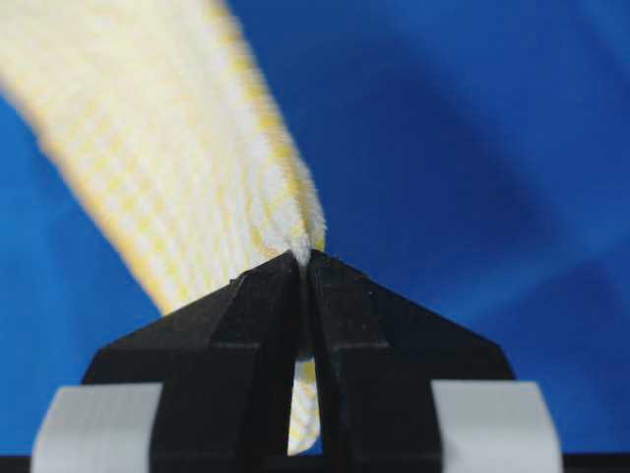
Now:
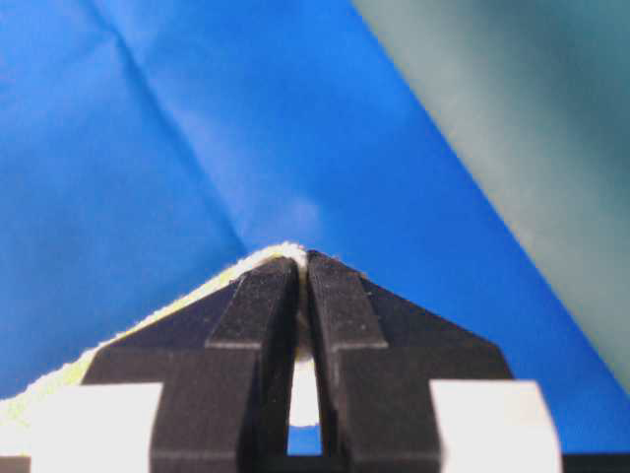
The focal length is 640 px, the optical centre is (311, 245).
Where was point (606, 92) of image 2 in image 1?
out of view
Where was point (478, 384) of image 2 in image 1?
on the gripper
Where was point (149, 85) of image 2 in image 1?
out of view
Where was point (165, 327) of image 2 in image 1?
on the gripper
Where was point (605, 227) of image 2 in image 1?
out of view
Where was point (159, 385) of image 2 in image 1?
on the gripper
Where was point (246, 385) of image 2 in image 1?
on the gripper
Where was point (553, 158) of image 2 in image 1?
out of view
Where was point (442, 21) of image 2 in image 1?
out of view
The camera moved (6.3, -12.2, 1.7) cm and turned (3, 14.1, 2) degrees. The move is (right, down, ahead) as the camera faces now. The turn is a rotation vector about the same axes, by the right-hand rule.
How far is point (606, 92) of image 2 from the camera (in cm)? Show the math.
Same point in image 1: out of view, so can't triangulate
Depth ≈ 31.8 cm
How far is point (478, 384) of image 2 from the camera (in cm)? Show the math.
Same point in image 1: it moves with the camera, so can't triangulate
Depth ≈ 8.0 cm
